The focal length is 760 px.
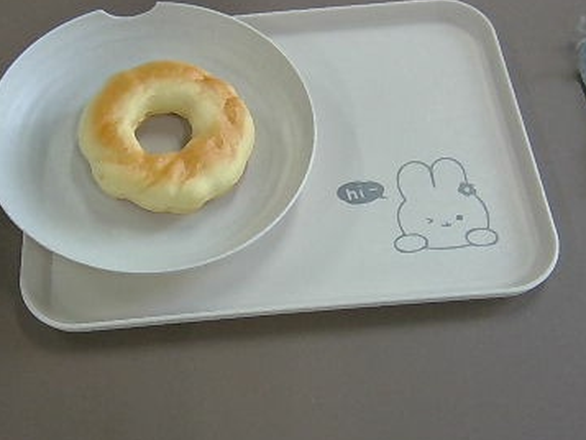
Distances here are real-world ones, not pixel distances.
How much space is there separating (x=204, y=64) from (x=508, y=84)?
19.6 centimetres

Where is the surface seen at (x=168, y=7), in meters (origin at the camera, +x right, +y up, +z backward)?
(-0.082, 0.140, -0.506)

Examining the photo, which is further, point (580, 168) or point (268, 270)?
point (580, 168)

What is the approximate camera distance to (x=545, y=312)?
0.43 meters

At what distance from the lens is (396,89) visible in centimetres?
51.0

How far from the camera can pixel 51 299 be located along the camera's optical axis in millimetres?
429

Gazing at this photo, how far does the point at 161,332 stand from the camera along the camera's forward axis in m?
0.42

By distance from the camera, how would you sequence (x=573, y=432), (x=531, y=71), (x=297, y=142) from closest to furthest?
(x=573, y=432), (x=297, y=142), (x=531, y=71)

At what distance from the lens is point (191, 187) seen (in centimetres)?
43.4

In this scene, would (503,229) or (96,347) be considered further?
(503,229)

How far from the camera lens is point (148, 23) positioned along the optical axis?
20.01 inches

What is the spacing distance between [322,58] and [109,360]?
247 millimetres

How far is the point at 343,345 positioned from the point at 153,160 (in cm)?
15.1

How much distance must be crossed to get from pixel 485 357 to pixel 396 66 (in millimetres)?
205

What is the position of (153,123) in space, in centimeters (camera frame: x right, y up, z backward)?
(-8.8, 6.0, -47.8)

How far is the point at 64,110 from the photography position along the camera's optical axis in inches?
19.01

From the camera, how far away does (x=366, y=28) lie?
53.5 cm

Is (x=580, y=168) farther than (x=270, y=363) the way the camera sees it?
Yes

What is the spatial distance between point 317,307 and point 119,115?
6.45 inches

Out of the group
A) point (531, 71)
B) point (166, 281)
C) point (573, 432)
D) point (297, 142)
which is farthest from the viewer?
point (531, 71)

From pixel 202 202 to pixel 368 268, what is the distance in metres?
0.10

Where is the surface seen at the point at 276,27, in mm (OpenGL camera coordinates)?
(-12, 132, -533)

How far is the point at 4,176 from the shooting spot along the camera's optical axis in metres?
0.44
